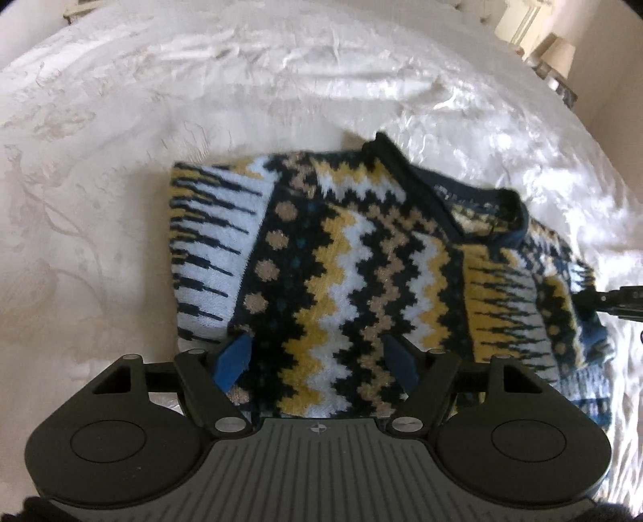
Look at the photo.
> What's the camera depth reading for point [243, 172]?
A: 73.6 cm
B: 36.4 cm
C: 18.0 cm
C
> How far from the camera would you say point [471, 435] is?
A: 1.8 cm
B: 3.1 cm
C: 5.3 cm
D: 9.0 cm
C
> Which is nearest the camera out of point [306, 292] and point [392, 104]?
A: point [392, 104]
B: point [306, 292]
B
> Could you tell me how far apart point [441, 317] and point [306, 292] really are?
A: 8.8 cm
B: 6.2 cm
A
> Find the distance between point [389, 185] and point [392, 104].
A: 16.3 cm
B: 1.7 cm
C: 7.7 cm
D: 3.7 cm
A
> Give the range difference of point [389, 185] relative to point [83, 191].
A: 6.3 cm
B: 9.7 cm
C: 4.1 cm
A
> Has point [441, 317] got more than 29 cm of space between it and the camera?
A: Yes
B: No
B
> What's the straight distance from point [243, 172] over to point [83, 191]?
A: 3.1 cm
B: 11.8 cm
C: 6.1 cm
D: 1.6 cm
B
